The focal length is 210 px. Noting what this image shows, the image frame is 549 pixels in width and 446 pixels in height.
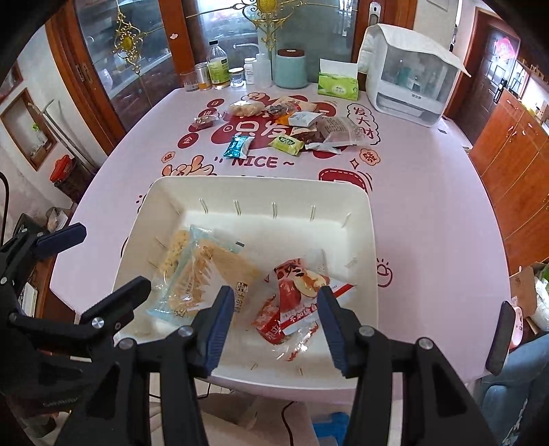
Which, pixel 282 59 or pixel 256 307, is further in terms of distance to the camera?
pixel 282 59

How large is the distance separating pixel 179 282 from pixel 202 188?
0.142m

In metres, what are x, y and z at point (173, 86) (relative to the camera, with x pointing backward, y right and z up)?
(-1.476, -0.989, 1.457)

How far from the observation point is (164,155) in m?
0.438

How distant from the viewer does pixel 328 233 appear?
0.323 meters

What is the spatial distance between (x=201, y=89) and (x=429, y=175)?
31.08 inches

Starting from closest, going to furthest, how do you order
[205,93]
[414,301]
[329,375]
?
1. [329,375]
2. [414,301]
3. [205,93]

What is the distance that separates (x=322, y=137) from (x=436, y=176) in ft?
0.984

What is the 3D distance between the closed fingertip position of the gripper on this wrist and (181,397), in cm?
9.1

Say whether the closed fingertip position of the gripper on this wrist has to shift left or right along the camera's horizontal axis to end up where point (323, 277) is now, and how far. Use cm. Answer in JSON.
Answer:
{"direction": "right", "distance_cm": 5.4}

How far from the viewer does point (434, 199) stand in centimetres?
35.3

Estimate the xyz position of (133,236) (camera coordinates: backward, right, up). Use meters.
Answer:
(-0.241, -0.196, -0.001)

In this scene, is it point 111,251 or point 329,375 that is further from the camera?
point 111,251

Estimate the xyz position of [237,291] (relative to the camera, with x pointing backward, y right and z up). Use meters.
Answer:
(-0.246, -0.046, -0.067)

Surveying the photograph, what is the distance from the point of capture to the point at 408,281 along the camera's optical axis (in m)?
0.282

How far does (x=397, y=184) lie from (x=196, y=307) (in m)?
0.420

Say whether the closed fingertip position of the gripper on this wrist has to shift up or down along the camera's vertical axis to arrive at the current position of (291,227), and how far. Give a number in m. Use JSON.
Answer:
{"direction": "up", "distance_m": 0.049}

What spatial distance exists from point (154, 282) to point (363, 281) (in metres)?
0.299

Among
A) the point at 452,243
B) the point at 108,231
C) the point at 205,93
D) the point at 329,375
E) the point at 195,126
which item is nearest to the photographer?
the point at 329,375

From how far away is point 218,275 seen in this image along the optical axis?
25.0 cm

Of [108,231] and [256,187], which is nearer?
[256,187]

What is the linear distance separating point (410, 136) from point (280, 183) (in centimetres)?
46.7

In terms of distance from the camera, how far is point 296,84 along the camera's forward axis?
21.88 inches

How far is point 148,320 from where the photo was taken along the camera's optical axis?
0.260 metres

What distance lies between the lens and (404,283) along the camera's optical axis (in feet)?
0.921

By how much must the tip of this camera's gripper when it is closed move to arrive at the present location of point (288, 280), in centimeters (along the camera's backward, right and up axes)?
(-10.6, 1.4, -1.5)

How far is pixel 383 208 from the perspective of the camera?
0.345m
